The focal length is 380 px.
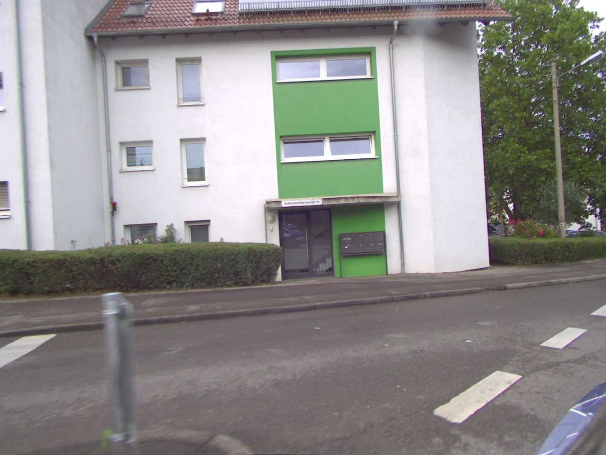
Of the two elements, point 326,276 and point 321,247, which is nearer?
point 326,276

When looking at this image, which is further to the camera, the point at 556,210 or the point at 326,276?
the point at 556,210

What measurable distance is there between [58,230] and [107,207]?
289 cm

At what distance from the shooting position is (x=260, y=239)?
13.0 meters

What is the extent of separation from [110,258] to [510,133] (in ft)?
87.1

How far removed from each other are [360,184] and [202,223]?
18.7 feet

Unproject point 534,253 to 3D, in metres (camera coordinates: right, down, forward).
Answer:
(9.72, 1.03, 16.49)

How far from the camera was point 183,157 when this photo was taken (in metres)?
13.0

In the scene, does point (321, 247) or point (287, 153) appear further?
point (287, 153)

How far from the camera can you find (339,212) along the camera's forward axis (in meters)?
13.2

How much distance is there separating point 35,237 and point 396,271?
1109cm

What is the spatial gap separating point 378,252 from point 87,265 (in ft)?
29.7

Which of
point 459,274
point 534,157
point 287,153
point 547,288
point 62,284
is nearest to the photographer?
point 62,284

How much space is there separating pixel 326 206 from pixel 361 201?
1325 mm

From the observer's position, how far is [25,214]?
941 cm

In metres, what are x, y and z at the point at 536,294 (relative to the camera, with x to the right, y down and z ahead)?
(5.74, 1.57, 9.67)

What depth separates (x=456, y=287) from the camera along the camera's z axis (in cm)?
1019

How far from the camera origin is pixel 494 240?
54.5ft

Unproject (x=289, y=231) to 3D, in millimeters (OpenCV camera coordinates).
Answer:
(-589, 159, 15760)

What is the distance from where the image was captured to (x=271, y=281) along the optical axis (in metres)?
10.8

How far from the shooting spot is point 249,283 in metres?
10.6

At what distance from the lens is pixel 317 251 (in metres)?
15.8

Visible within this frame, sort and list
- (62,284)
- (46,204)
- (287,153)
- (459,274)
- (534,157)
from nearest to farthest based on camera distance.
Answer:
1. (62,284)
2. (46,204)
3. (459,274)
4. (287,153)
5. (534,157)
